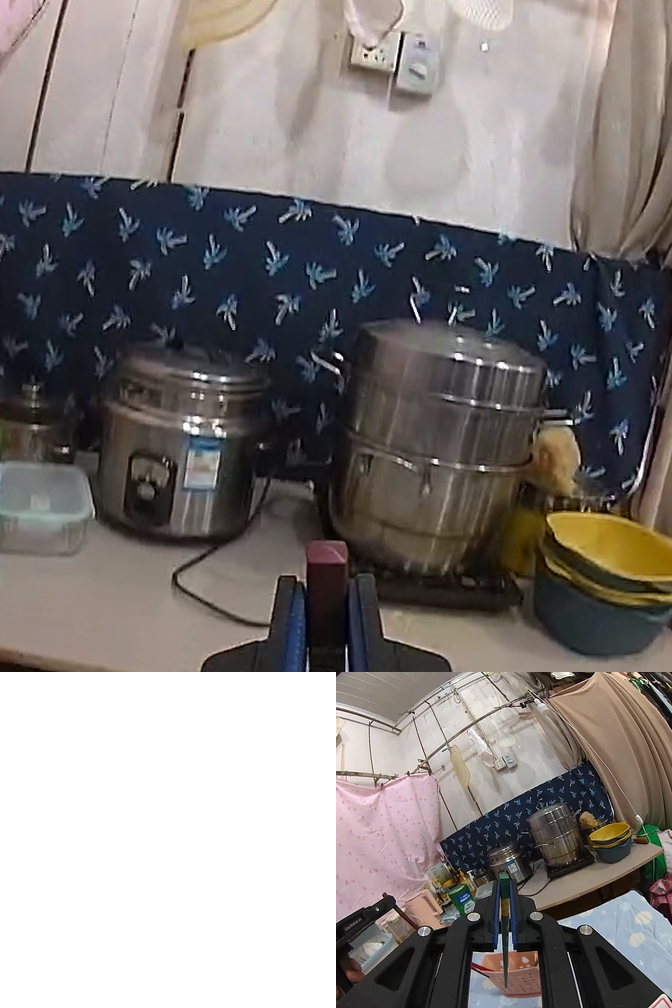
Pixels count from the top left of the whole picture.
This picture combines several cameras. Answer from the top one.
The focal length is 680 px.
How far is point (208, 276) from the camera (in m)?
1.15
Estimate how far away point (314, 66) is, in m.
1.18
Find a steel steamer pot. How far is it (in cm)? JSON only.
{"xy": [434, 449], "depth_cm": 86.1}
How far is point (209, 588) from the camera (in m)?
0.86
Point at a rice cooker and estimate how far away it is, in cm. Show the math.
Position in the image: (180, 461)
Edge pixels: (103, 428), (255, 462)
Size in the image = sqrt((255 - 103)^2 + (462 - 428)^2) = 156 px
Physical size ≈ 22.5 cm
Distance = focal length * physical size / size in the image = 680 * 22.5 / 156 = 98.1 cm
